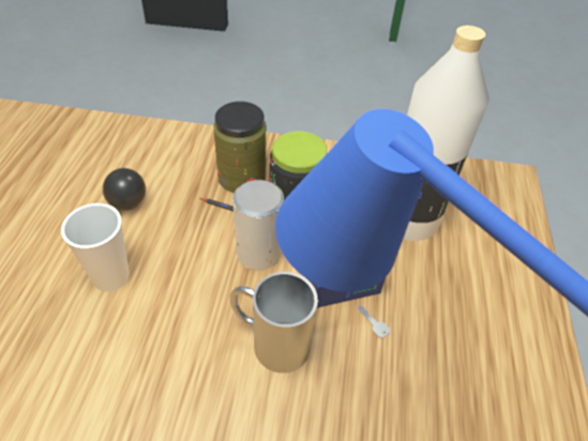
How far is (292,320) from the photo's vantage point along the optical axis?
0.66m

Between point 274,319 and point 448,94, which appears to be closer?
point 448,94

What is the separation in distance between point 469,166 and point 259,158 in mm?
370

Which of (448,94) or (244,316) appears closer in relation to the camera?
(448,94)

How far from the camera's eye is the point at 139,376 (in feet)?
2.01

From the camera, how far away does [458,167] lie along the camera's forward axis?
0.68 metres

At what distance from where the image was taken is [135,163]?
0.86 m

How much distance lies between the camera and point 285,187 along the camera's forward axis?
77.0 cm

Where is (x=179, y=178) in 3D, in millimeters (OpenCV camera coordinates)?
(-193, -71, 842)

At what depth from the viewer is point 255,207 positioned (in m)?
0.64

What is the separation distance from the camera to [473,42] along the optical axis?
56.5 centimetres

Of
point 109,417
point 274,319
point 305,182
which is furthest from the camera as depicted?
point 274,319

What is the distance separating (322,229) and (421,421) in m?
0.42

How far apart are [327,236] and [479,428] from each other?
0.44 meters

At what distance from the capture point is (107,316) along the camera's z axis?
0.67 meters

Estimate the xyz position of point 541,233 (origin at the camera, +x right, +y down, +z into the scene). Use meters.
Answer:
(0.372, 0.020, 0.799)

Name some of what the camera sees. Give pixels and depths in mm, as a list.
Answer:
- mug [280, 307]: 643 mm
- cup [101, 256]: 619 mm
- bottle [448, 119]: 609 mm
- key [376, 325]: 675 mm

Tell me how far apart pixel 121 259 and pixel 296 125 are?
184.8cm
